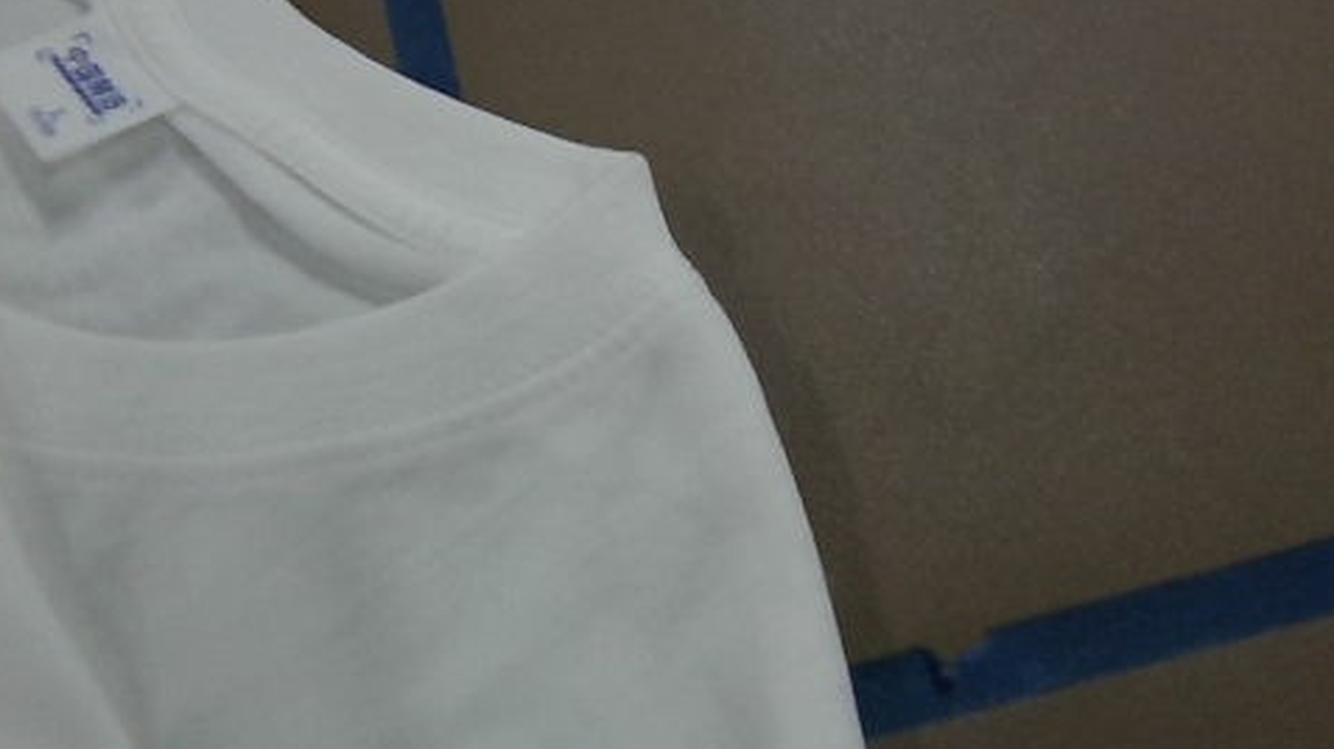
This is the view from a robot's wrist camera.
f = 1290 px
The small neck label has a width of 0.9 in.
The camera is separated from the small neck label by 9.1 in.
